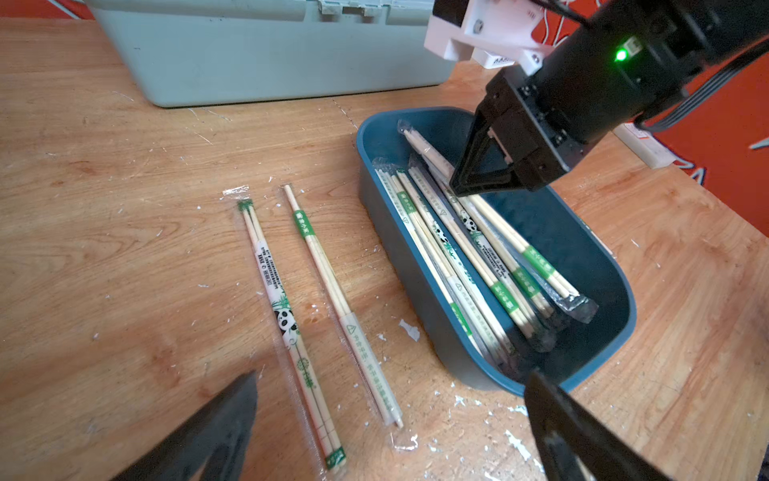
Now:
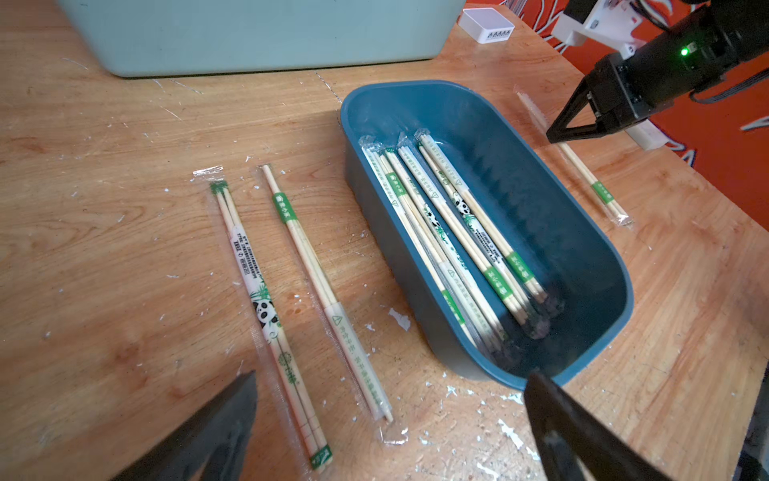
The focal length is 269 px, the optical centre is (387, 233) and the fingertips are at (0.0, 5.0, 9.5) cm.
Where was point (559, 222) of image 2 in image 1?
[563, 238]
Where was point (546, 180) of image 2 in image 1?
[548, 198]
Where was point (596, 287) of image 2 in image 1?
[601, 301]
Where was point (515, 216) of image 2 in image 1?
[521, 233]
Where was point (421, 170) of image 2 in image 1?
[430, 189]
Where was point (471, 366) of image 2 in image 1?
[477, 375]
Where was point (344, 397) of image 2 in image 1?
[357, 402]
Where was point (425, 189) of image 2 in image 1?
[434, 207]
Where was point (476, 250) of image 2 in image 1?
[483, 265]
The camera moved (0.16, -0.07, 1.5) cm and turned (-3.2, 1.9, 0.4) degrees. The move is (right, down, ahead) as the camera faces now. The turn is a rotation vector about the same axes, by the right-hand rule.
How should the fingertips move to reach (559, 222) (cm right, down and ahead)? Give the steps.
In image 1: (563, 238)
Lens distortion: small
Corrected for the turn = (563, 238) rotated by (3.2, -1.9, -0.4) degrees = (551, 222)
Shift in x = 551 - 559 = -8 px, too small to triangulate
Depth by eye ≈ 24.1 cm
Right of the camera = (x - centre x) · depth / focal length = (559 - 387) · 24.1 / 269 = 15.4 cm
Down from the camera = (y - centre y) · depth / focal length = (222 - 233) · 24.1 / 269 = -1.0 cm
Offset = (right, down, depth) - fingertips = (15.4, -1.0, 24.1) - (0.0, 5.0, 9.5) = (15.4, -6.0, 14.6) cm
Between the fingers? no
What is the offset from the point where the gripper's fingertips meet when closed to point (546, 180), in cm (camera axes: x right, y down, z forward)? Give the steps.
In image 1: (548, 198)
Lens distortion: small
Corrected for the turn = (548, 198) rotated by (3.2, -1.9, -0.4) degrees = (537, 182)
Shift in x = 537 - 546 = -9 px, too small to triangulate
Depth by eye ≈ 24.4 cm
Right of the camera ≈ 14.3 cm
Down from the camera ≈ -4.5 cm
Offset = (right, down, depth) - fingertips = (14.3, -4.5, 24.4) - (0.0, 5.0, 9.5) = (14.3, -9.5, 14.9) cm
Between the fingers? no
